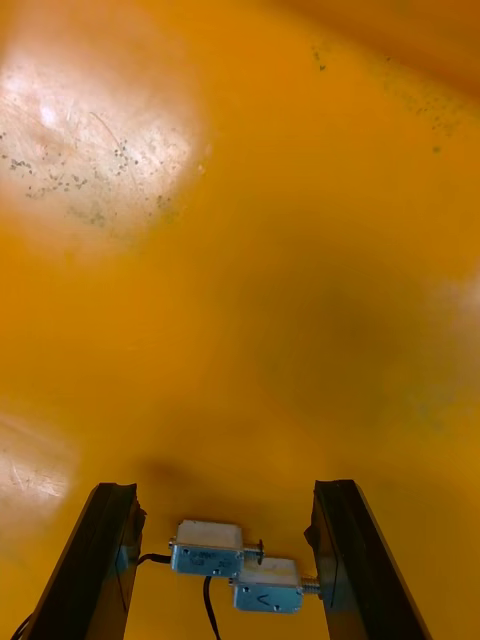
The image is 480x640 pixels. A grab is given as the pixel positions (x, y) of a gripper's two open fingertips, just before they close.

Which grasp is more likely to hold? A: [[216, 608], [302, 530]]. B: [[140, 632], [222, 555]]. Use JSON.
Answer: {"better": "A", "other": "finger_hits_object"}

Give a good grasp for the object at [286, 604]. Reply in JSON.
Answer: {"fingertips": [[124, 489], [335, 618]]}

